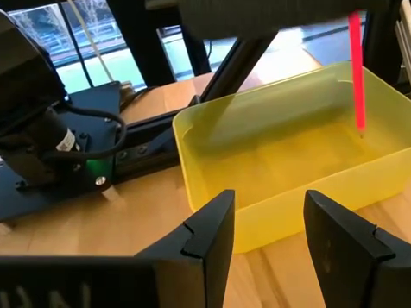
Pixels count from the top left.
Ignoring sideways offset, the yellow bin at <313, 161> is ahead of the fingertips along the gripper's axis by 16.2 centimeters.
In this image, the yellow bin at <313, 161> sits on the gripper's right.
